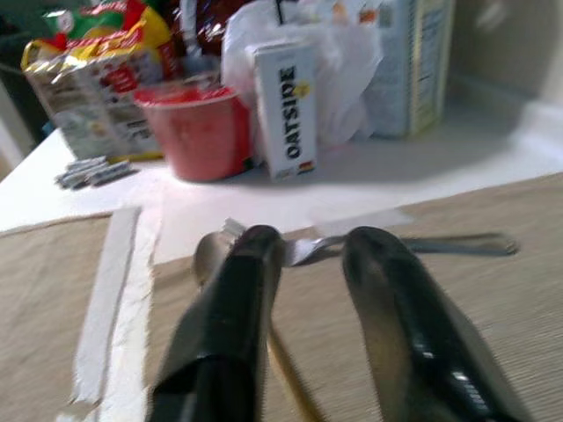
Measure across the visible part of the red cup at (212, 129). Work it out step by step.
True span ≈ 9.0 cm
Edges: (154, 133), (248, 128)
Span in pixels = √((248 - 154)² + (133 - 128)²) = 94 px
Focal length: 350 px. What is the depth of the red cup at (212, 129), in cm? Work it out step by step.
Depth = focal length · true span / span in pixels = 350 · 9.0 / 94 = 33.5 cm
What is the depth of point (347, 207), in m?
0.283
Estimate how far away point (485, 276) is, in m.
0.205
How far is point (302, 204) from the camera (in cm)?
29.4
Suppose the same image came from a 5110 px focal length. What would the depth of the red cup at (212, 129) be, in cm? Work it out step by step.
Depth = focal length · true span / span in pixels = 5110 · 9.0 / 94 = 489.3 cm
